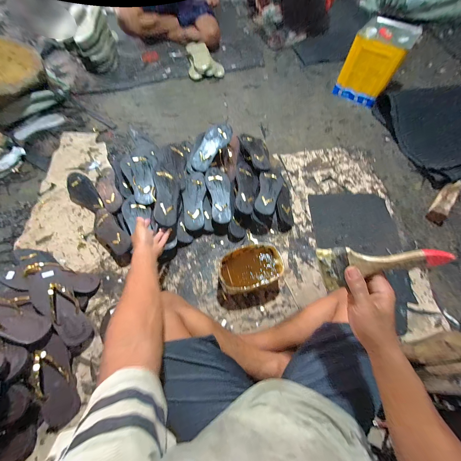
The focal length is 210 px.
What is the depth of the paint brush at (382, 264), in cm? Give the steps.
Edges: (319, 267), (455, 258)
Real size across the view ≈ 20.4 cm
Size in the image = sqrt((455 - 319)^2 + (267 - 258)^2) = 136 px
Depth = focal length * real size / size in the image = 210 * 20.4 / 136 = 31.5 cm
